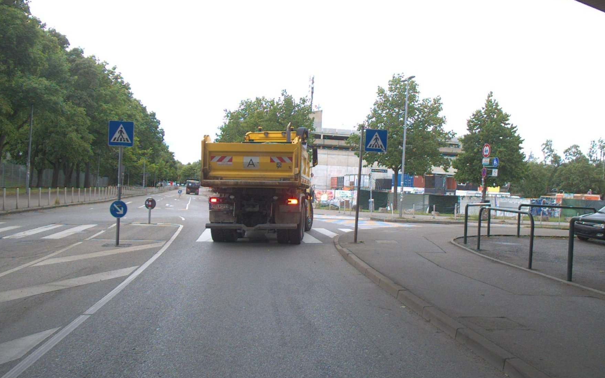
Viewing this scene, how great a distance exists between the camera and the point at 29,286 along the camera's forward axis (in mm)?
7927

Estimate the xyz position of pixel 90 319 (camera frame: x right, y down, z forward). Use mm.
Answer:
(-2383, 1391, 6200)

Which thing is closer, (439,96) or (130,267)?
(130,267)

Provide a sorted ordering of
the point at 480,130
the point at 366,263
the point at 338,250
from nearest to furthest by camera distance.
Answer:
the point at 366,263
the point at 338,250
the point at 480,130

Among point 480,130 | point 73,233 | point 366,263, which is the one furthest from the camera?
point 480,130

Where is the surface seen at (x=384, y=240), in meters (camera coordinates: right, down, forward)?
(2.29, 1.38, 15.57)

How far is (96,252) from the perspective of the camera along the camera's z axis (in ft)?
39.5

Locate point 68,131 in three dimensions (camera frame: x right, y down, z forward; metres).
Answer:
(-20.90, -4.92, 49.31)

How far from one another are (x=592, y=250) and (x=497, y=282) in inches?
307

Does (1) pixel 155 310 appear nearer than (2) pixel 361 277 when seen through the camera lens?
Yes

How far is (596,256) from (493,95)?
125 ft

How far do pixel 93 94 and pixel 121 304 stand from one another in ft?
184

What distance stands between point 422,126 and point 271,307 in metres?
41.9

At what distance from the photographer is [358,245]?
1405 cm

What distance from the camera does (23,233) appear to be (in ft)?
52.9

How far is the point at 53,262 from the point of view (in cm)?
1037

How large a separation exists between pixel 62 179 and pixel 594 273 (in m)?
71.8

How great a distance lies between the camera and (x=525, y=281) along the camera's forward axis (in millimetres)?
8769

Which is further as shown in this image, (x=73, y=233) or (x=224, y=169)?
(x=73, y=233)

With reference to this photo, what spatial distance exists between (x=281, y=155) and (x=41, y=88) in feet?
96.2

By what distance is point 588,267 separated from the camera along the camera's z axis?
37.0ft

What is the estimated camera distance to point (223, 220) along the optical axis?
14648 mm

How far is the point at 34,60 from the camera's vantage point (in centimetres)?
2460
